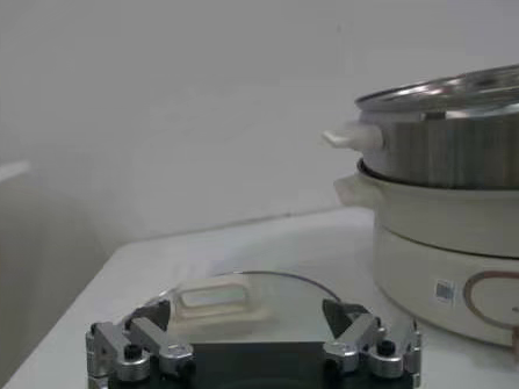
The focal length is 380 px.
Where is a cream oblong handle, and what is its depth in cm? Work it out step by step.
Location: (359, 135)
Endpoints: (323, 137), (382, 137)
Size in the image = 382 - 323 = 59 px
Physical size: about 5.9 cm
Distance from the camera = focal length * physical size / size in the image = 380 * 5.9 / 59 = 38.0 cm
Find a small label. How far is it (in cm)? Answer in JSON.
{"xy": [445, 285], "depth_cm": 33.5}
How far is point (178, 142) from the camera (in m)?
0.74
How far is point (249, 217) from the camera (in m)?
0.77
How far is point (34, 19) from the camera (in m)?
0.69
